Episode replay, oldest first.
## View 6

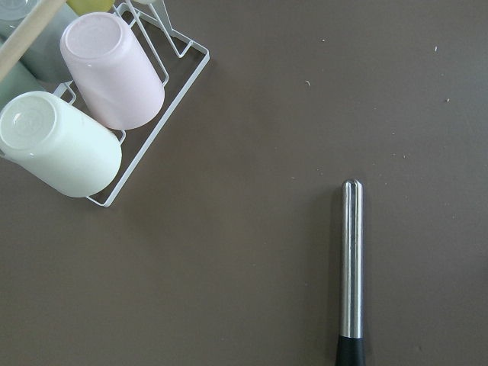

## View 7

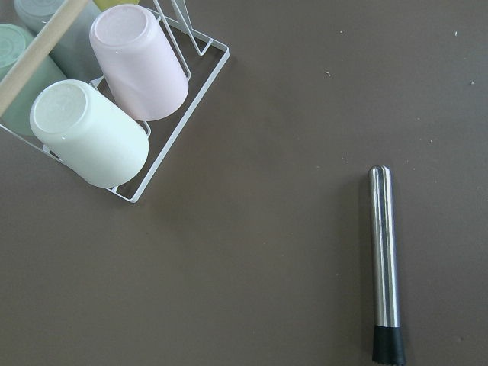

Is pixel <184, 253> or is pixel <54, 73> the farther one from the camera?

Pixel <184, 253>.

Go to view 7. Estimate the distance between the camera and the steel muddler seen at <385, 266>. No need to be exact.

About 37 centimetres.

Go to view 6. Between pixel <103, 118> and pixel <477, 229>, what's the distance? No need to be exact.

About 43 centimetres.

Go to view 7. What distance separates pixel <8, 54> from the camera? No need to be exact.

About 29 centimetres.

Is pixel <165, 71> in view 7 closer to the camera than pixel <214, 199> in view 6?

Yes.

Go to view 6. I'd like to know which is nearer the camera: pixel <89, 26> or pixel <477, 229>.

Pixel <89, 26>.

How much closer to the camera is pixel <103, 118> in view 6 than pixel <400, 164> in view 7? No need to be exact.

9 centimetres.

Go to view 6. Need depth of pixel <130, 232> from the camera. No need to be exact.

About 41 centimetres.

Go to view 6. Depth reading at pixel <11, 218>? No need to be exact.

About 41 centimetres.

